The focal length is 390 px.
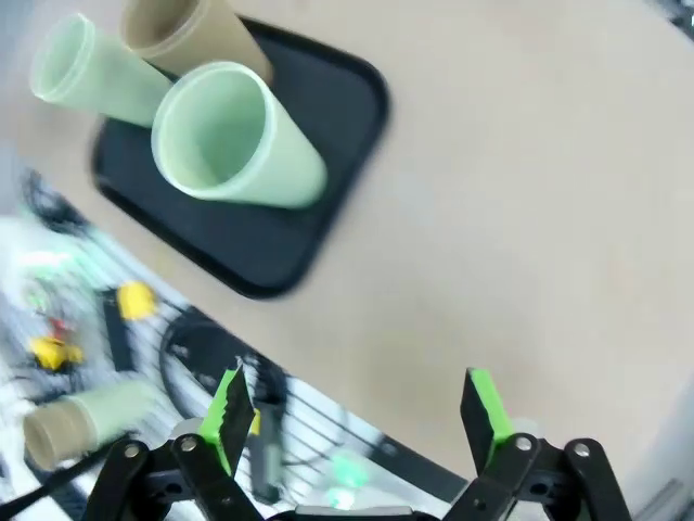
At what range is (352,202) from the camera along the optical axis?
375 mm

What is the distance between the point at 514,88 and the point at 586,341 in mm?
260

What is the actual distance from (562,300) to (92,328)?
757mm

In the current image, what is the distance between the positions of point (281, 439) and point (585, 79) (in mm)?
596

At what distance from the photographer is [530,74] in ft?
1.096

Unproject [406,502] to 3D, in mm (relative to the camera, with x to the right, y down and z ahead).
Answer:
(75, 330, 494)

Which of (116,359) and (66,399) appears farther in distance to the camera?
(116,359)

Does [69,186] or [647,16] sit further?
[69,186]

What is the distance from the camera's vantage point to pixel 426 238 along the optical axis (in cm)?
36.5

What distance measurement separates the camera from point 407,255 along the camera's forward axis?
14.54 inches

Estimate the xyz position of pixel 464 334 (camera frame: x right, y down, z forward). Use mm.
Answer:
(106, 61, 363)

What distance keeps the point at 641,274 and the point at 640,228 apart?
0.152 feet

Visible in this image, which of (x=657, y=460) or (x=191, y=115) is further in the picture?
(x=657, y=460)

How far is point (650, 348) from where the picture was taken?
324mm

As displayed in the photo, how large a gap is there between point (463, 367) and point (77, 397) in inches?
21.03

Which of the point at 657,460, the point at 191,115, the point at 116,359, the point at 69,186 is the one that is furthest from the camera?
the point at 116,359

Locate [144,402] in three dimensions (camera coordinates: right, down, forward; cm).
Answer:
(-35.7, 22.3, 58.2)

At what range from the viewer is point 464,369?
14.34 inches

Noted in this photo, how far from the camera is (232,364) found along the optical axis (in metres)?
0.554

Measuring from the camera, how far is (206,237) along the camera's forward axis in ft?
1.318

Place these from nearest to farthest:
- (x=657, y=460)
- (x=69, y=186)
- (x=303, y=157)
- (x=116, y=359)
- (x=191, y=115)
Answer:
(x=191, y=115) < (x=303, y=157) < (x=657, y=460) < (x=69, y=186) < (x=116, y=359)

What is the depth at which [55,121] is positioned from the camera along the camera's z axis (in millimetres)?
443

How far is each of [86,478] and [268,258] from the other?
66.6cm
